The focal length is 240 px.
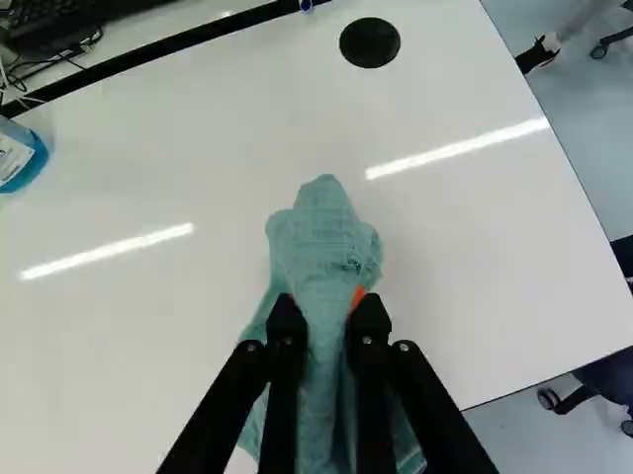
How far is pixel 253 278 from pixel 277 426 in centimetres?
23.1

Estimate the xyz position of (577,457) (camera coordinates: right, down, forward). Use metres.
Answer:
(1.041, 0.881, 0.907)

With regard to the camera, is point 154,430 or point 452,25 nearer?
point 154,430

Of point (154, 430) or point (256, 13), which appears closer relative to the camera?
point (154, 430)

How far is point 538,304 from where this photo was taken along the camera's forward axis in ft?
0.935

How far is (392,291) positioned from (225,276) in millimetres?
216

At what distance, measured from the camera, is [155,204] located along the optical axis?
32.8 centimetres

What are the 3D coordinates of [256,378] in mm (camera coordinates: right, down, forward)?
(-35, 67, 117)

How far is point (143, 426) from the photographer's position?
279mm

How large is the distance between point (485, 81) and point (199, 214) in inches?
17.56

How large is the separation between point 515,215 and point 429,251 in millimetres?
122

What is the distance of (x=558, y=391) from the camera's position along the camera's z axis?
95.1 centimetres

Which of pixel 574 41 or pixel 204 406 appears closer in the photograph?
pixel 204 406

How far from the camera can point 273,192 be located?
323 millimetres

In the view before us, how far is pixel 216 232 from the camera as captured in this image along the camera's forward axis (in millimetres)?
318

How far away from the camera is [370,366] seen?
0.365ft

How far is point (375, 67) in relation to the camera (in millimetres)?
343
